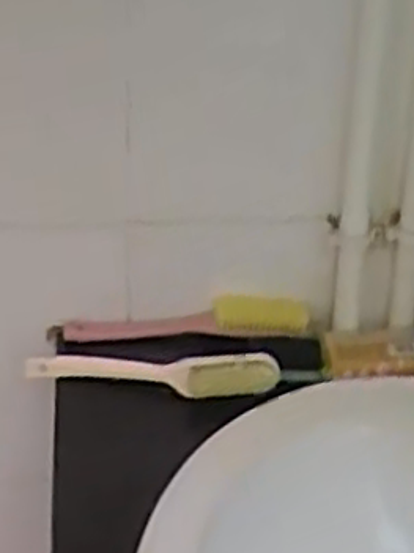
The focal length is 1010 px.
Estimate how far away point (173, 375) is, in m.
0.853
